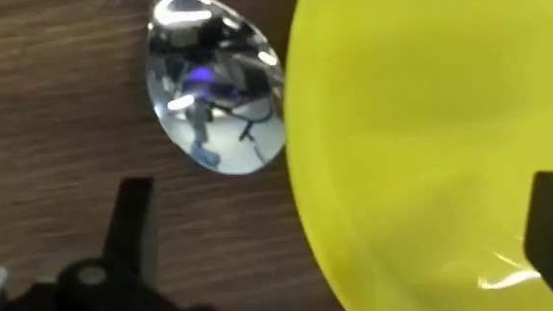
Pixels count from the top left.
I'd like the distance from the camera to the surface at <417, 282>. 18.3 centimetres.
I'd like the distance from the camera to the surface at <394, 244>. 17.9 centimetres.
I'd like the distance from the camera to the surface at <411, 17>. 16.5 centimetres.
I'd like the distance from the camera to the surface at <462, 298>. 18.7 centimetres.
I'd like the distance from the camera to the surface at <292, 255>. 18.6 centimetres.
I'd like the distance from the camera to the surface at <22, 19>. 15.7 centimetres.
